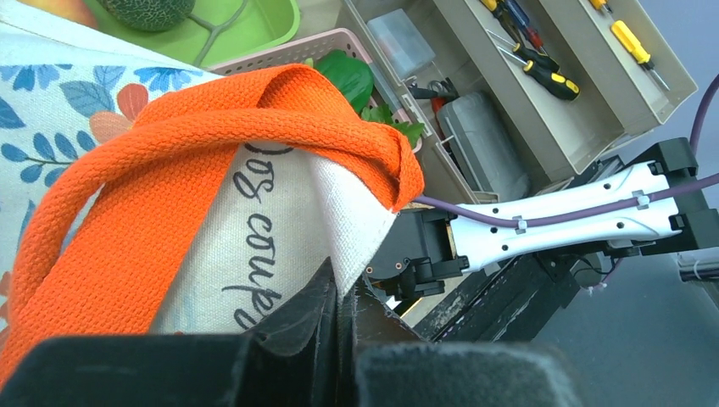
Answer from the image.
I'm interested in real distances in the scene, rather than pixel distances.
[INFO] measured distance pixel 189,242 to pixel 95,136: 0.067 meters
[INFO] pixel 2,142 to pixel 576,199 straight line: 0.363 meters
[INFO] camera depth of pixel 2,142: 0.140 meters
